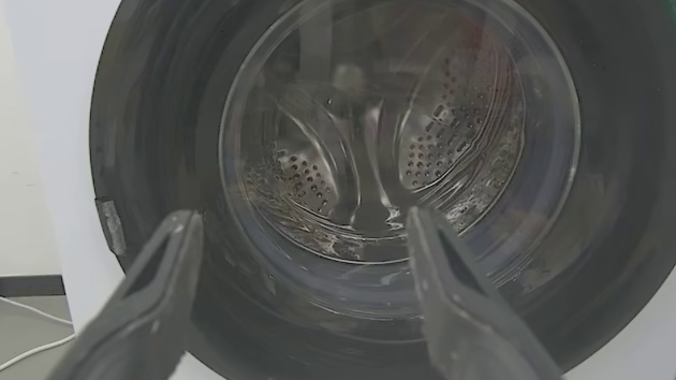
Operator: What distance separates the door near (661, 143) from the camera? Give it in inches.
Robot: About 16.5 inches from the camera.
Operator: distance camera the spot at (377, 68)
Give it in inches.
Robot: 17.9 inches, roughly.
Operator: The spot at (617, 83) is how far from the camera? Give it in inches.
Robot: It's roughly 16.1 inches from the lens.
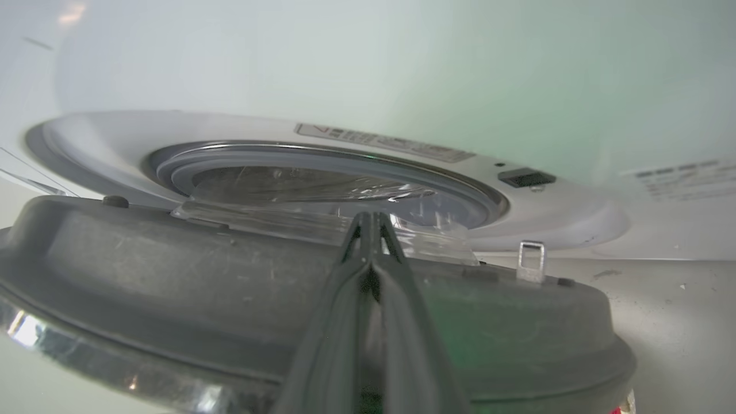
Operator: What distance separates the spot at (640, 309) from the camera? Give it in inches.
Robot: About 17.6 inches from the camera.
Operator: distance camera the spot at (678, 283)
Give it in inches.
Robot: 16.4 inches, roughly.
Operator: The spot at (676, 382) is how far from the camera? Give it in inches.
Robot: It's roughly 15.5 inches from the lens.
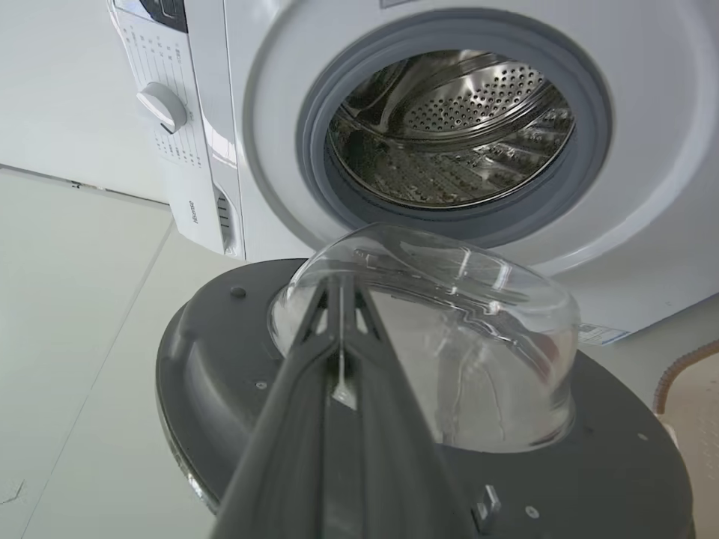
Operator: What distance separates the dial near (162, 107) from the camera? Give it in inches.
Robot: About 15.3 inches from the camera.
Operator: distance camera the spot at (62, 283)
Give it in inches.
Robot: 46.8 inches, roughly.
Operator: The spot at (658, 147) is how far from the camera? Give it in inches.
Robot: It's roughly 15.1 inches from the lens.
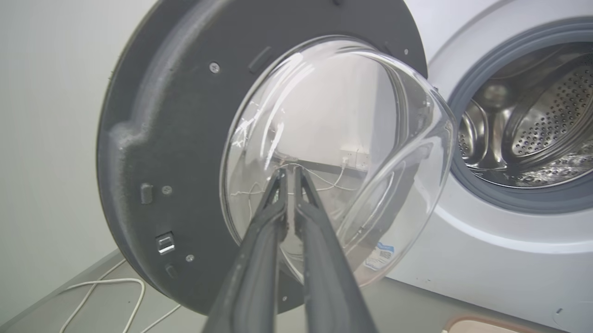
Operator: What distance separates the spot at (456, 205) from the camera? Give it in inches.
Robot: About 19.4 inches from the camera.
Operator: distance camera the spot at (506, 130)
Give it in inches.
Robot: 27.3 inches, roughly.
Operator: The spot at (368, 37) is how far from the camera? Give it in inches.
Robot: It's roughly 9.3 inches from the lens.
